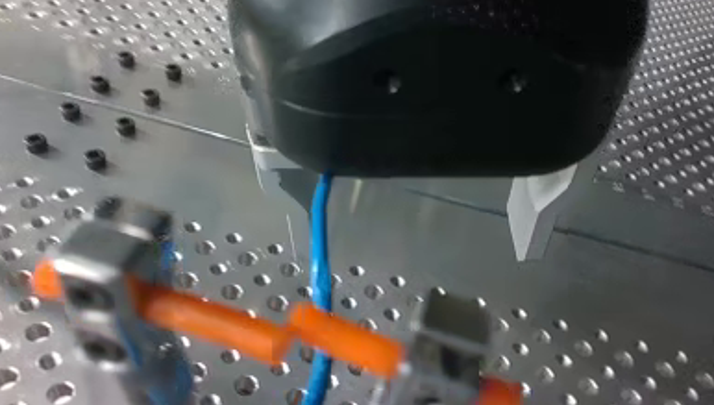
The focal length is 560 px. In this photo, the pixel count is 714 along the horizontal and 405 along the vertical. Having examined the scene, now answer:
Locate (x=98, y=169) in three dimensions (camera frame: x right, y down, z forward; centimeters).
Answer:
(-12.7, -1.6, 28.3)

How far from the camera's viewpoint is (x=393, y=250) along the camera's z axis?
0.925ft

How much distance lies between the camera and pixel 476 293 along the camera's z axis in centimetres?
27.1

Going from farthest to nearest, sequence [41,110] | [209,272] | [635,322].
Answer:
[41,110]
[635,322]
[209,272]

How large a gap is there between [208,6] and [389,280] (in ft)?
0.89

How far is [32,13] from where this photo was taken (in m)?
0.37

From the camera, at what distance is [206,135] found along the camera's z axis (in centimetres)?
31.7

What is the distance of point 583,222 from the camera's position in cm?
32.4

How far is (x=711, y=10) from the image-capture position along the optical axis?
64.1 centimetres

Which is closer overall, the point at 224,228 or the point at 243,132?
the point at 224,228

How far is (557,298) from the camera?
0.28m

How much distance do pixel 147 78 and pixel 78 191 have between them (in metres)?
0.10

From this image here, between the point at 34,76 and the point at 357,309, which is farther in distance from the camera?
the point at 34,76

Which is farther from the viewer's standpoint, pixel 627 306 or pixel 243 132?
pixel 243 132

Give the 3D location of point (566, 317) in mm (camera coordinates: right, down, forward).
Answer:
(102, 56, 269)

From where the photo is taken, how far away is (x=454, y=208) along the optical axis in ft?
1.03

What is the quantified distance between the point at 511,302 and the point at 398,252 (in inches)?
2.36

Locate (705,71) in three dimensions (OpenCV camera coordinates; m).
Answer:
(0.322, -0.121, 0.513)

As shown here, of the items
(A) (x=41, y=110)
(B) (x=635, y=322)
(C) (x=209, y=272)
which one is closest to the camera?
(C) (x=209, y=272)

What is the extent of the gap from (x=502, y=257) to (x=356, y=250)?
0.08 metres

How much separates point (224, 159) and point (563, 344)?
19.5 centimetres

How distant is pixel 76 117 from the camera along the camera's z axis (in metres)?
0.31
